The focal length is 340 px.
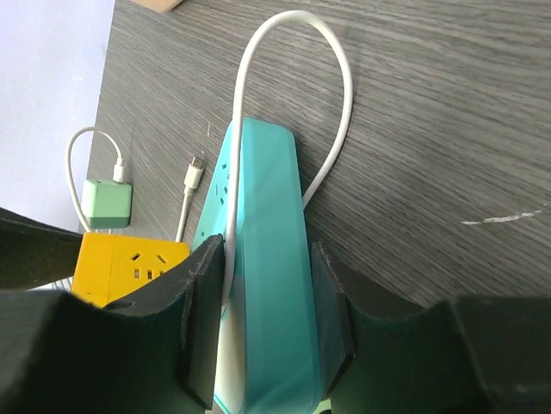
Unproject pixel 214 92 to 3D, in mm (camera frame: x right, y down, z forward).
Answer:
(-43, -80, 236)

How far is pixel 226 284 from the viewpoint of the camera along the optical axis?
0.403ft

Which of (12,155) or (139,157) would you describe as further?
(12,155)

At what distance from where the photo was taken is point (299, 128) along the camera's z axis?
0.593 ft

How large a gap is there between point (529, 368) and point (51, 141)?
22.03 inches

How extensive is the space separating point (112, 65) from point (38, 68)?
0.385 ft

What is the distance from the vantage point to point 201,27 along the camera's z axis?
9.67 inches

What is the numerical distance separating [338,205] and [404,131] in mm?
45

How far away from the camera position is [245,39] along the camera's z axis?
211mm

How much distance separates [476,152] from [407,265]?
5.1 centimetres

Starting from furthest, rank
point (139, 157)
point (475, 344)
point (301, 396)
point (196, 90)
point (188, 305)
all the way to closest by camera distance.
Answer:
point (139, 157), point (196, 90), point (301, 396), point (188, 305), point (475, 344)

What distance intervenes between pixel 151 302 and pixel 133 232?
0.289 metres

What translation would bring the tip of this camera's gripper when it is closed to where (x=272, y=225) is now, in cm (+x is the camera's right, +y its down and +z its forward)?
(0.1, -1.0, -1.2)

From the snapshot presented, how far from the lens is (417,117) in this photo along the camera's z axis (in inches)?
5.35

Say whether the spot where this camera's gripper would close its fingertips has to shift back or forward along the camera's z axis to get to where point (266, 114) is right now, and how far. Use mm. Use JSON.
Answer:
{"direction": "forward", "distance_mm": 49}

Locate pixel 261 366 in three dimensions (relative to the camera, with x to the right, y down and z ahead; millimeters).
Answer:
(-5, 52, 110)

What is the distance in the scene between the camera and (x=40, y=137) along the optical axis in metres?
0.454

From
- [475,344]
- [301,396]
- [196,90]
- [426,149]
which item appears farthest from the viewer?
[196,90]

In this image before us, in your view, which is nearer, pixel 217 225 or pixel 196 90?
pixel 217 225

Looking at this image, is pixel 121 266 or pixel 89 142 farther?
pixel 89 142

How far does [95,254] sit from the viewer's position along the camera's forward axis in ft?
0.593

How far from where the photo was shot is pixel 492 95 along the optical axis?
0.385 ft

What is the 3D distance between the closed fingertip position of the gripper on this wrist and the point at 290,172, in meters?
0.035

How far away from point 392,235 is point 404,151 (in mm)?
36

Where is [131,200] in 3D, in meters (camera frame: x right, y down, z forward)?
(-0.148, -0.006, 0.341)

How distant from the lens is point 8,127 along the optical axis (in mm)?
426

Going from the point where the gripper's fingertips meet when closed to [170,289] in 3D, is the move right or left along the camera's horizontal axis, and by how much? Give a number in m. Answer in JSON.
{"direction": "left", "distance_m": 0.025}
